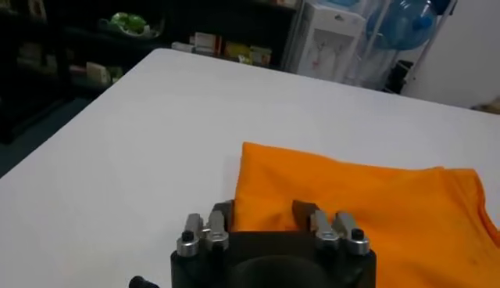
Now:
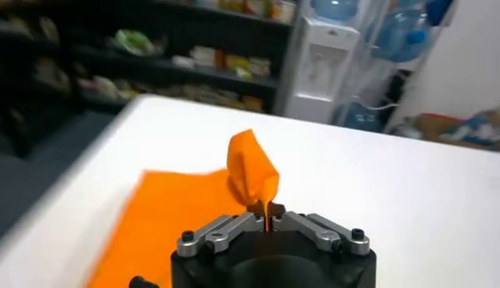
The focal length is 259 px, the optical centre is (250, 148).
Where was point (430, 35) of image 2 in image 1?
[435, 23]
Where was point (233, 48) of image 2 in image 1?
[234, 36]
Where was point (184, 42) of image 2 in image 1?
[184, 28]
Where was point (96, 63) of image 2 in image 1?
[87, 48]
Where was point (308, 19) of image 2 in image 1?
[313, 4]
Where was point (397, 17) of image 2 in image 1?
[402, 4]
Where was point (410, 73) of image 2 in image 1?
[411, 64]
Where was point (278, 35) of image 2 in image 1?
[281, 22]
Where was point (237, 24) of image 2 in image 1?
[238, 10]
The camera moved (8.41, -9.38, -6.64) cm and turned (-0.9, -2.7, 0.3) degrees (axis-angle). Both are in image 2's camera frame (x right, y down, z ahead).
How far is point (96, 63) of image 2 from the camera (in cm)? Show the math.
In image 1: (87, 48)
Lens distortion: small
Without the rotation = (87, 48) rotated by (0.9, 2.7, -0.3) degrees = (102, 47)
Disparity in y = 47 - 63 = -16 px
Pixels from centre = 47 - 148 = -101 px
Depth = (focal length * move down - pixels from centre * move ahead) / disparity = (259 * (-9.38) - (-101) * (-6.64)) / (-16) = (-2429.42 - 670.64) / (-16) = -3100.06 / (-16) = 193.8 cm
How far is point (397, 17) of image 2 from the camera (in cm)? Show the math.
In image 1: (402, 4)
Lens distortion: small
Without the rotation = (402, 4) rotated by (0.9, 2.7, -0.3) degrees = (420, -7)
Disparity in y = -7 - 17 = -24 px
Pixels from centre = -7 - 148 = -155 px
Depth = (focal length * move down - pixels from centre * move ahead) / disparity = (259 * (-9.38) - (-155) * (-6.64)) / (-24) = (-2429.42 - 1029.2) / (-24) = -3458.62 / (-24) = 144.1 cm
